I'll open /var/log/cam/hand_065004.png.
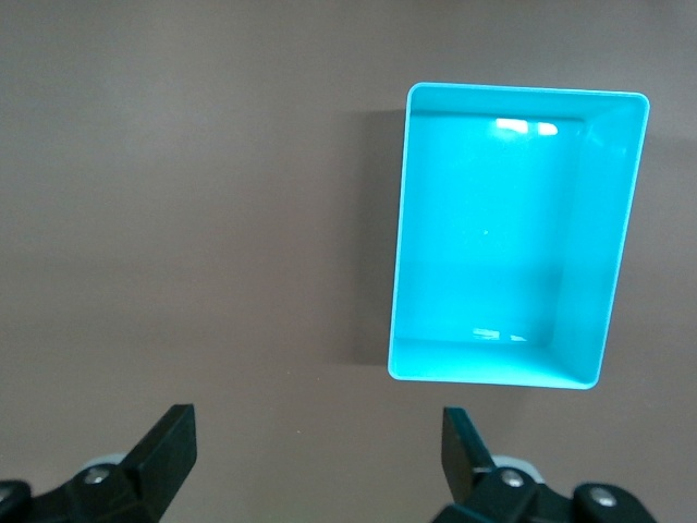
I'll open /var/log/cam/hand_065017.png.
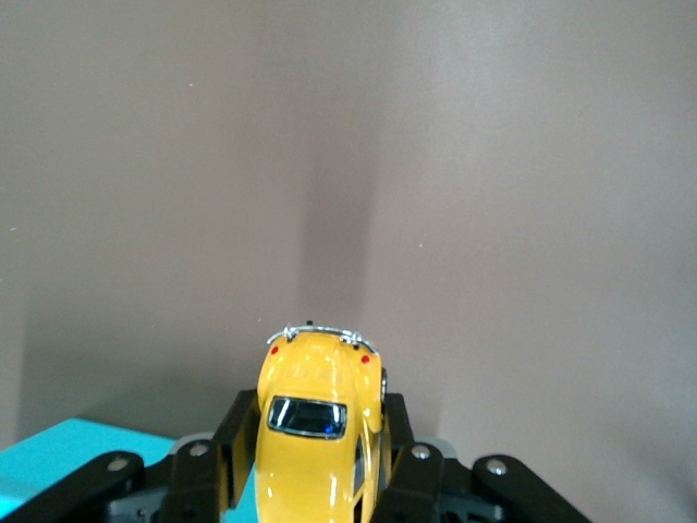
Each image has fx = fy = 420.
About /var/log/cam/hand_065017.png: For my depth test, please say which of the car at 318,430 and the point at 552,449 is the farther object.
The point at 552,449

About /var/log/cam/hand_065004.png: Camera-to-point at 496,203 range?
Approx. 53.7 cm

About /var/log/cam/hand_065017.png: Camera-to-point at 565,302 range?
Approx. 30.1 cm

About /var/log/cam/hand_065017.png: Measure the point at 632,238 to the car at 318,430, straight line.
Approx. 27.1 cm

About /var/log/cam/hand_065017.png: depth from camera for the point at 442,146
Approx. 29.7 cm

